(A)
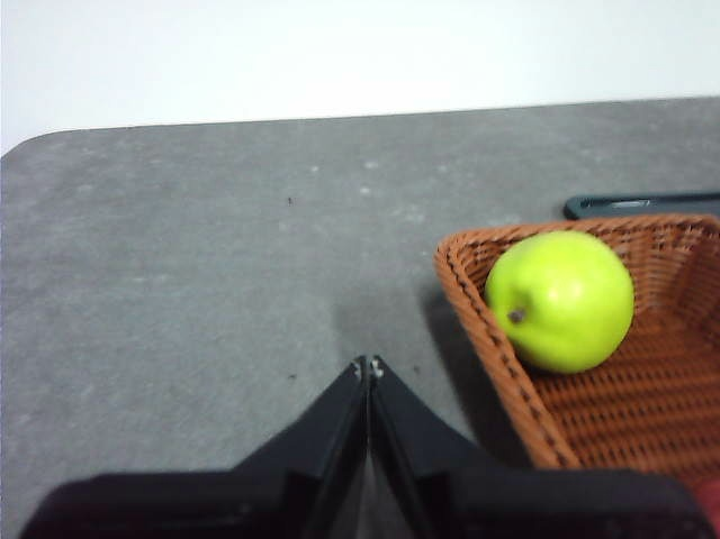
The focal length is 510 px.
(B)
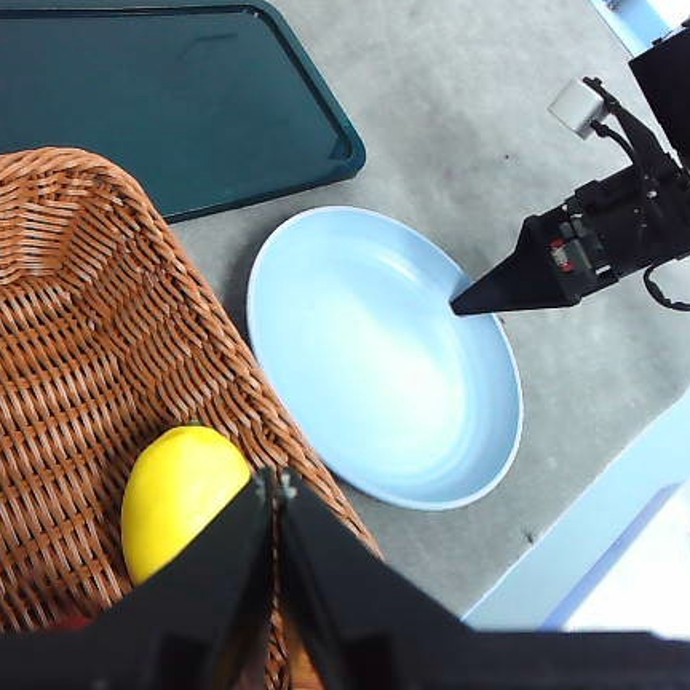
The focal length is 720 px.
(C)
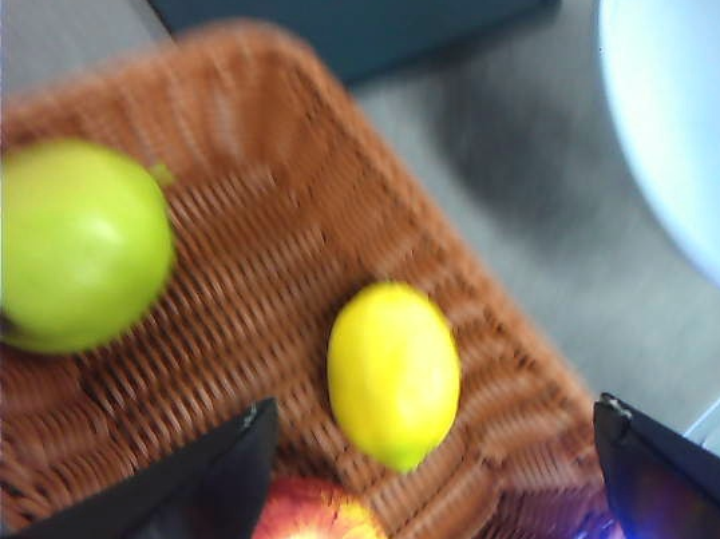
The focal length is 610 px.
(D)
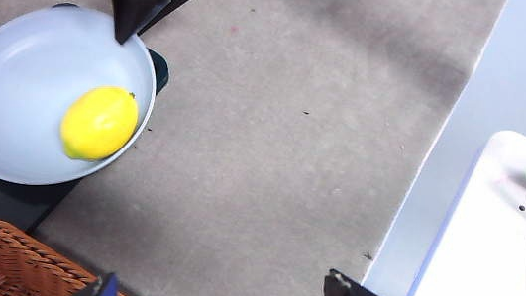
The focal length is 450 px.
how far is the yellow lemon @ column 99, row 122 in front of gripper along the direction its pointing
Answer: Looks like 28.9 cm.
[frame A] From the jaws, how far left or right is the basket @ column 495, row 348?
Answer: Maybe 5.5 cm right.
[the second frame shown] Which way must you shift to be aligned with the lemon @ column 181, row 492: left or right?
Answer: Hmm, left.
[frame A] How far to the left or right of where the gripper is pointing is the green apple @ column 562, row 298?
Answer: Just about 9.1 cm right.
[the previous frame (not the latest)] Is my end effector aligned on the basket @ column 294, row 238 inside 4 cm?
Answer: No.
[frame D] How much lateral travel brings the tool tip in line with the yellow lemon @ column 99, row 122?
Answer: 11.1 cm left, more or less.
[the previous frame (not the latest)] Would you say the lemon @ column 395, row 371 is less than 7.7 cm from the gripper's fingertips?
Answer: No.
